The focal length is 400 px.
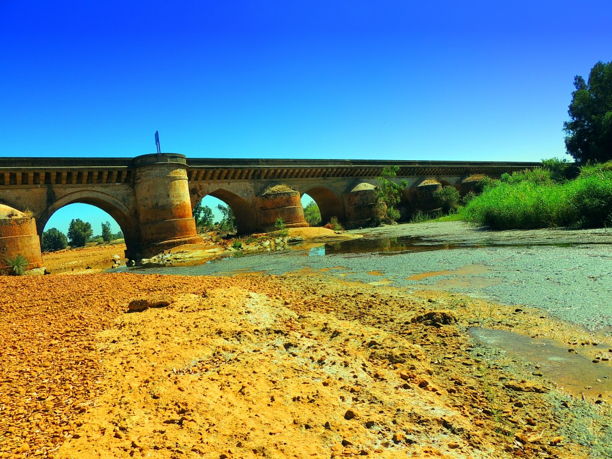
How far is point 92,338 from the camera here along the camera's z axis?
398 centimetres

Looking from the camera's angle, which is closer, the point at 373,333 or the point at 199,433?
the point at 199,433

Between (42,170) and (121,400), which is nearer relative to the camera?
(121,400)

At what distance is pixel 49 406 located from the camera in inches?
98.7

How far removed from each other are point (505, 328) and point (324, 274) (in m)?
4.93

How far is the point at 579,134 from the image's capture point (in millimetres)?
33406

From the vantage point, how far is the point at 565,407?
244 cm

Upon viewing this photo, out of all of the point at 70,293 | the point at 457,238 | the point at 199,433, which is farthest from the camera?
the point at 457,238

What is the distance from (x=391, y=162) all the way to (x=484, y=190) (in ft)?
25.6

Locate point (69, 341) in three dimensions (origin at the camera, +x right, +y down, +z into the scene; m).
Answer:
(-2.30, 1.09, 3.86)

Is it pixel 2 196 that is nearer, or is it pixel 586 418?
pixel 586 418

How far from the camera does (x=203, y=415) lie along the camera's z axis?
7.91ft

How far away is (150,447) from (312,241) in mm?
18445

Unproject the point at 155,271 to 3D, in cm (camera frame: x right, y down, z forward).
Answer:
(-518, 143, 1362)

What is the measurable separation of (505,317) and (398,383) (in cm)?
197

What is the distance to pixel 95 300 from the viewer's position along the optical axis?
594 centimetres

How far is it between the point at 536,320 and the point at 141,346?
3.87 meters

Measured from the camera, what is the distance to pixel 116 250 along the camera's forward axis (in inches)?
1346

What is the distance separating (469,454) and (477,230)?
15523mm

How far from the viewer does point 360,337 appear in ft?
12.8

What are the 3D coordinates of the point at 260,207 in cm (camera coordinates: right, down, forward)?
(-286, -140, 2488)

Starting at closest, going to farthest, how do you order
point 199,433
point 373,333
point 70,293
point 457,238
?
point 199,433 → point 373,333 → point 70,293 → point 457,238

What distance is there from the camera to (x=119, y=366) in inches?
127
